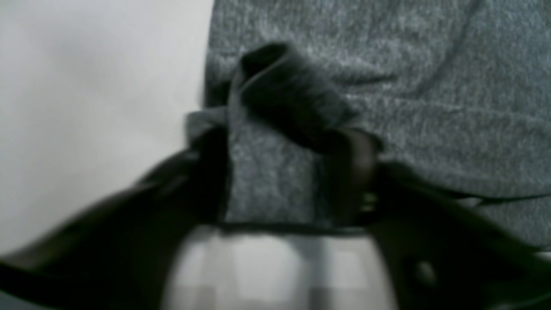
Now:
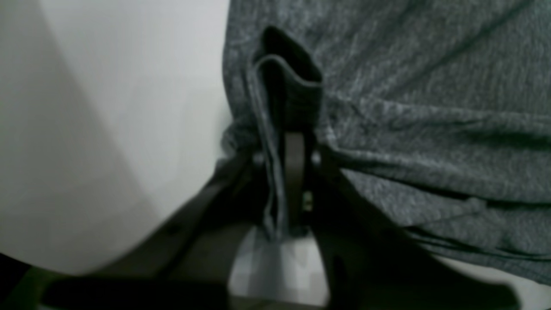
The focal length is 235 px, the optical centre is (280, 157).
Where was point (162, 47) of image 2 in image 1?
out of view
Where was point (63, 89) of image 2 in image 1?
out of view
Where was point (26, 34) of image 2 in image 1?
out of view
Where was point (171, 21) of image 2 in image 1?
out of view
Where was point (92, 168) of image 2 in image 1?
out of view
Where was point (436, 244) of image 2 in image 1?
out of view
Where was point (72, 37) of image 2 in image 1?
out of view
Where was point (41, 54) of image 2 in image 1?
out of view
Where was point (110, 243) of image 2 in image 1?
out of view
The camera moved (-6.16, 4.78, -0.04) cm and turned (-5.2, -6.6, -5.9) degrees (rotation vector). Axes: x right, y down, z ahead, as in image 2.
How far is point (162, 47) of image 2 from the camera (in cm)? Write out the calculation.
In image 1: out of view, so can't triangulate
Depth ≈ 11.1 cm
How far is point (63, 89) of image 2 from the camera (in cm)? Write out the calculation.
In image 1: out of view, so can't triangulate
Depth ≈ 11.1 cm
